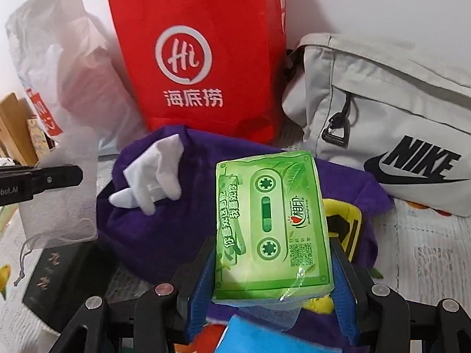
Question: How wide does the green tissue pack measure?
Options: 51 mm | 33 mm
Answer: 51 mm

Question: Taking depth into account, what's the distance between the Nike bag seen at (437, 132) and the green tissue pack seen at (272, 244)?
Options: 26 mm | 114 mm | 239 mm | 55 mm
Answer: 239 mm

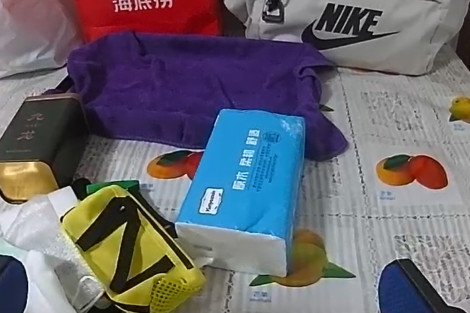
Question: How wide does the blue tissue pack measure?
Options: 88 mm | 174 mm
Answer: 88 mm

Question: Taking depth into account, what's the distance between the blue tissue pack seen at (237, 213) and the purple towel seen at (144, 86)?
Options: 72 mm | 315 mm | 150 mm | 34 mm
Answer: 315 mm

